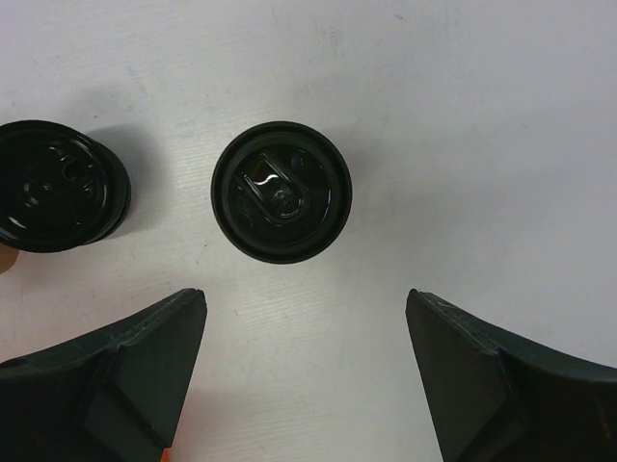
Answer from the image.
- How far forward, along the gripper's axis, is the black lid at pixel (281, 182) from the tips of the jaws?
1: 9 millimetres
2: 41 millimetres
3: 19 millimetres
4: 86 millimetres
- 4
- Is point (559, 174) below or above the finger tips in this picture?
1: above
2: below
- 1
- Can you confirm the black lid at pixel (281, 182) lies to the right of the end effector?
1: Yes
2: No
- 2
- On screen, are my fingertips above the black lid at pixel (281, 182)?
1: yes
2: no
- 2
